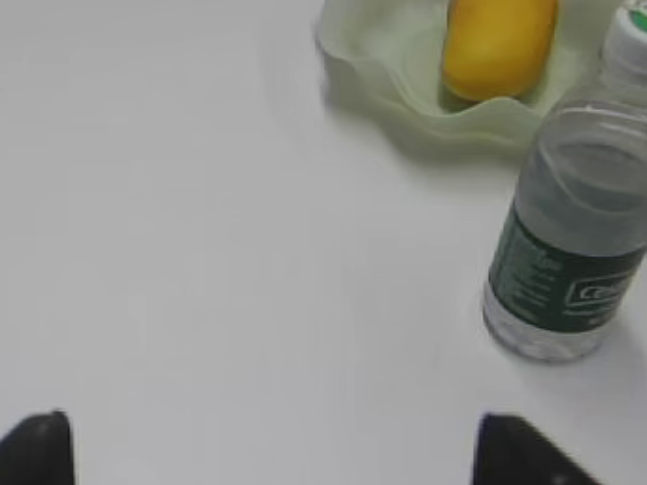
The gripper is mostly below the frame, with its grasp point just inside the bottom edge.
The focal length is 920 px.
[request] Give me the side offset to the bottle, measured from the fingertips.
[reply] right 12.7 cm
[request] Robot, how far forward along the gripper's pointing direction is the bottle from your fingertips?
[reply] 23.7 cm
